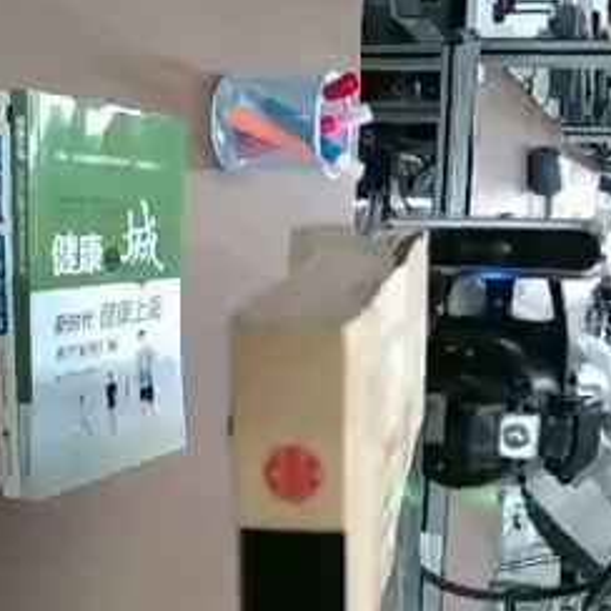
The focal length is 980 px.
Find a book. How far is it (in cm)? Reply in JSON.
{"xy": [98, 166], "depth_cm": 60.3}
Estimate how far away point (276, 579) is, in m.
0.097
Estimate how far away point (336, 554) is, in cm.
9.5
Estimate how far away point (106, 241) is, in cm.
61.8
